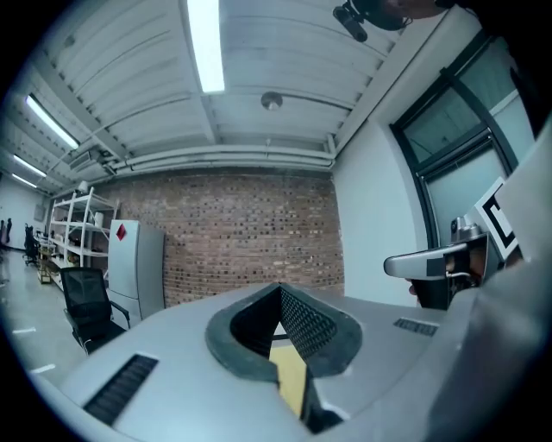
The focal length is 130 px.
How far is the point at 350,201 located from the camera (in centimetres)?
165.8

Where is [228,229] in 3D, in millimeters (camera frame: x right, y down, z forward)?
(-648, 132, 1630)

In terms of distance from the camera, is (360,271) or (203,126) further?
(360,271)

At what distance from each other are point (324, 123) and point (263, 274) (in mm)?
2179

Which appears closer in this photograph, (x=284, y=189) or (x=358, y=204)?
(x=358, y=204)

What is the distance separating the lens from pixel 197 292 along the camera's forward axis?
4.534 ft

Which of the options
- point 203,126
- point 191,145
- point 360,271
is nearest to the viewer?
point 203,126

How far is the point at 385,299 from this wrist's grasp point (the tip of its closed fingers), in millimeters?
1613

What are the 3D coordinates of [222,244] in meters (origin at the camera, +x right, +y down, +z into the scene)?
(-0.714, 0.329, 1.575)

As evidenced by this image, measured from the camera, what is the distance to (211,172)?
176.1cm

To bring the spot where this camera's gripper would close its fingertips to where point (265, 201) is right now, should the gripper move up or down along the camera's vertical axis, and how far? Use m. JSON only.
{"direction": "up", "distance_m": 0.299}

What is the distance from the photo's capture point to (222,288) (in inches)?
57.16

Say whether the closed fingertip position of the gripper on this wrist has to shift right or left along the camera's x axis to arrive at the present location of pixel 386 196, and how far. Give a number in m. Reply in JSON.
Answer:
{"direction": "right", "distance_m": 1.083}

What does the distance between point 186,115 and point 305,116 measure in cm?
151.7

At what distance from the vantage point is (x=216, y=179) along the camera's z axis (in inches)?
68.93

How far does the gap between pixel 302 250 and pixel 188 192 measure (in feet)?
5.97

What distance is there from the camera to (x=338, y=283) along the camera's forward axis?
5.540 ft

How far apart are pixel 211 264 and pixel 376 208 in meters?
2.05

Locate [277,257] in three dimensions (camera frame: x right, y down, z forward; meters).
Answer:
(-0.007, 0.504, 1.655)

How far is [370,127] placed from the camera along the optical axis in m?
1.14

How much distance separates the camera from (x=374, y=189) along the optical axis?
4.009 ft

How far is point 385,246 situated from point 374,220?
12.14 inches

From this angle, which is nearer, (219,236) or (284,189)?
(219,236)

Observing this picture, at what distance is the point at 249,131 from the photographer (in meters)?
1.60

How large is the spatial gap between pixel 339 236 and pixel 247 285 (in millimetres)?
1471

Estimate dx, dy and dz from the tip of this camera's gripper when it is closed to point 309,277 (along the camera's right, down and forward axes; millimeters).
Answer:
(419, 742, 1544)

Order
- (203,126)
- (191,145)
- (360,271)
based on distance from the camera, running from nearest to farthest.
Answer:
(203,126) → (360,271) → (191,145)
